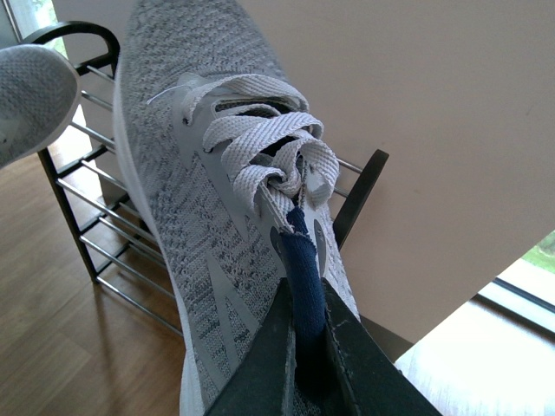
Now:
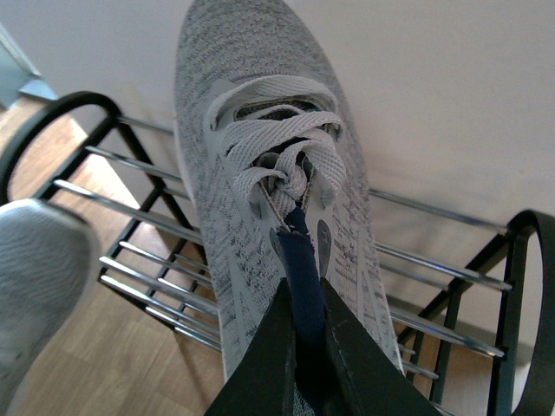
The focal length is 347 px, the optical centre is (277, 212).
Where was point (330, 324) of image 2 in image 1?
on the gripper
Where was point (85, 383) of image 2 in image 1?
out of view
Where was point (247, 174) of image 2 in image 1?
moved
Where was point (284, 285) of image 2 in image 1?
on the gripper
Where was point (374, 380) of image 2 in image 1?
on the gripper
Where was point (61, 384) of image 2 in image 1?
out of view
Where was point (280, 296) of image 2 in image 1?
on the gripper
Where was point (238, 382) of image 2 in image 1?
on the gripper
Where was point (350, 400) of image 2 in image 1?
on the gripper
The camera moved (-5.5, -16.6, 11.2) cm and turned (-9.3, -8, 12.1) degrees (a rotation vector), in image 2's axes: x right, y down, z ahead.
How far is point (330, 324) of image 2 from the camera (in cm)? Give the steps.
Same point in image 1: it moves with the camera, so can't triangulate
Depth by eye ≈ 7.5 cm
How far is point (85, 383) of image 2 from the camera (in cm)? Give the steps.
Same point in image 1: out of view, so can't triangulate
Depth by eye ≈ 74.5 cm
